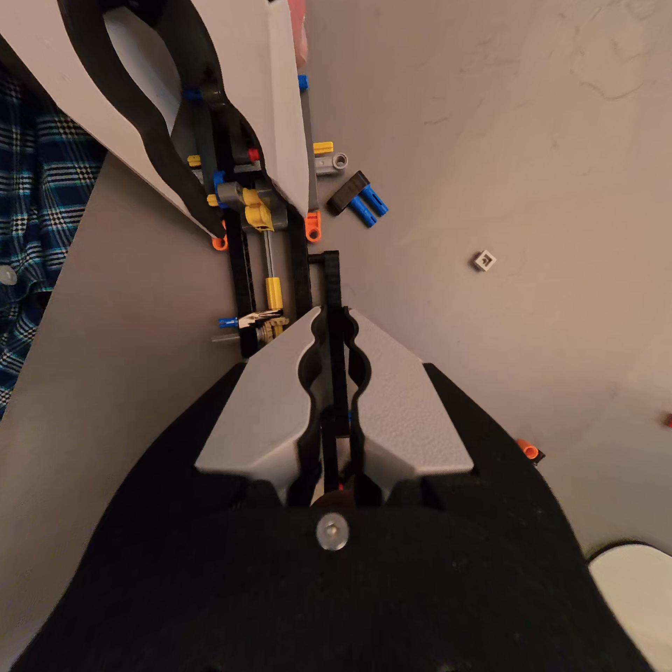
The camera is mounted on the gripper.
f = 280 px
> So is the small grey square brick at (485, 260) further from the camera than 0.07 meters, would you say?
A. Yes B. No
A. Yes
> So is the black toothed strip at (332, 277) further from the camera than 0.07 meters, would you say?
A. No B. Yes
B. Yes
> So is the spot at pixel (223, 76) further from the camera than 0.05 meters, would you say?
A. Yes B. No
A. Yes
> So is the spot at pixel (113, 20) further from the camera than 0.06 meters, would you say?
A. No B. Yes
B. Yes
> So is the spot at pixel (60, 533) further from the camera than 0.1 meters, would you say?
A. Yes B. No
A. Yes
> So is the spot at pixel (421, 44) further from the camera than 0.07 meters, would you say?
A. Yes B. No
A. Yes
